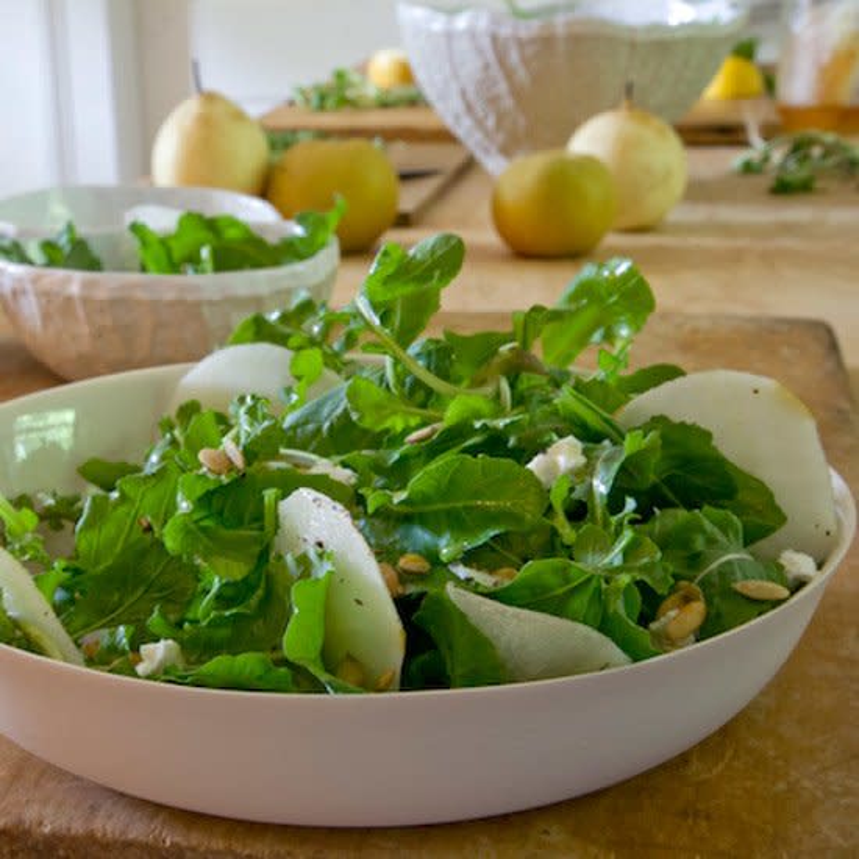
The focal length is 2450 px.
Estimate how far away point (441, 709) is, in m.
0.80
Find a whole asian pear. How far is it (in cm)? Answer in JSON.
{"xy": [339, 180], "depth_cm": 156.0}
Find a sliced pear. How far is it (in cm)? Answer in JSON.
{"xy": [756, 447], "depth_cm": 92.0}
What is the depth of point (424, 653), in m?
0.85
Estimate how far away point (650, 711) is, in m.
0.83
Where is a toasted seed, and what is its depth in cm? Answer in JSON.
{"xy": [761, 589], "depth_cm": 86.7}
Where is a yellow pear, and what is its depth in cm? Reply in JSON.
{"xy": [211, 147], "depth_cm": 161.0}
